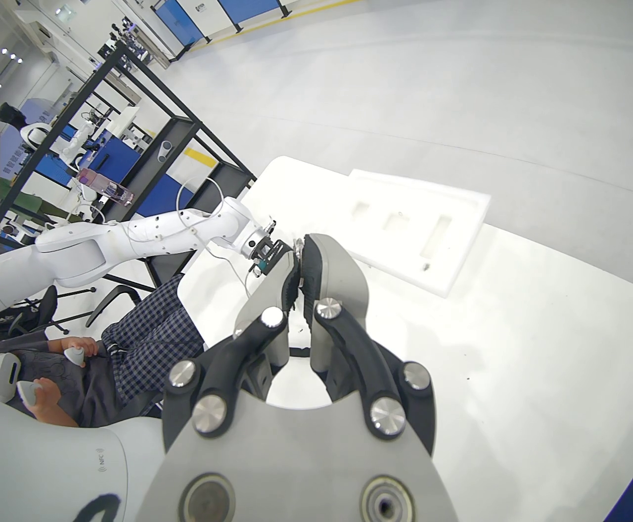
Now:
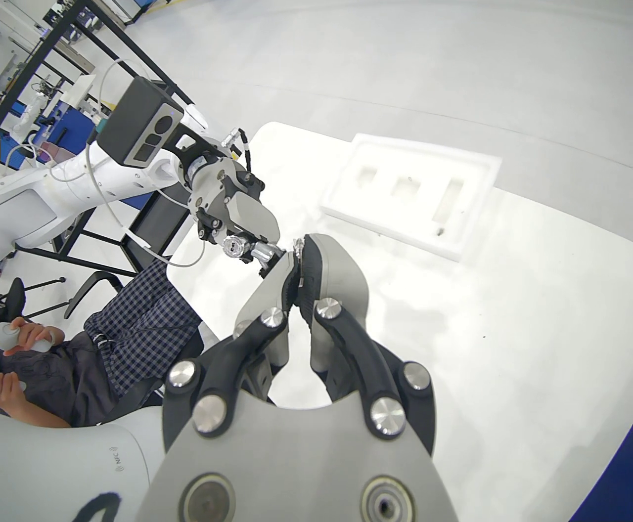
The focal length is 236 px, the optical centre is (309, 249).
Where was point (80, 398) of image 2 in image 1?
[88, 402]
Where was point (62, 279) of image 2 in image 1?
[93, 289]
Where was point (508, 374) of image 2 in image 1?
[491, 421]
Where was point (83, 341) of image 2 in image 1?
[99, 349]
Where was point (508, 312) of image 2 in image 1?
[494, 354]
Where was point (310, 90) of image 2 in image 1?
[329, 123]
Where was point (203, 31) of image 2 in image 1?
[238, 69]
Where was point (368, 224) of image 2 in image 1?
[358, 256]
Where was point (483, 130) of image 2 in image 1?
[497, 161]
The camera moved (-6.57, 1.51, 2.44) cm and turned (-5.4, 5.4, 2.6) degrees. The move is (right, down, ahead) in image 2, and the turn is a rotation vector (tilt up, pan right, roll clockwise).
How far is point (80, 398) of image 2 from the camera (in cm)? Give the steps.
In image 1: (88, 402)
Lens distortion: too large to triangulate
Depth ≈ 63.5 cm
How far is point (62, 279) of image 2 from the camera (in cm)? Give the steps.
In image 1: (93, 289)
Lens distortion: too large to triangulate
Depth ≈ 219.6 cm
